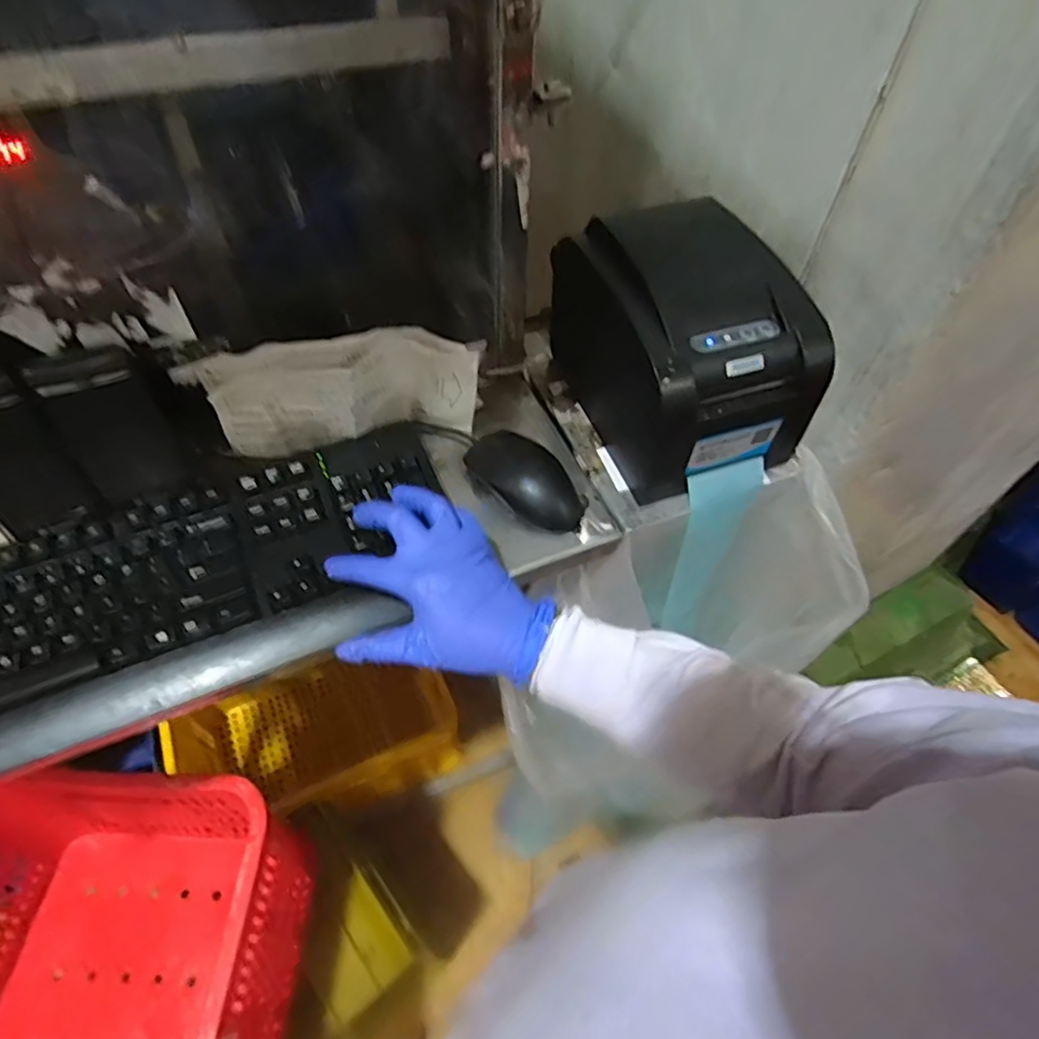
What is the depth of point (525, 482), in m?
0.521
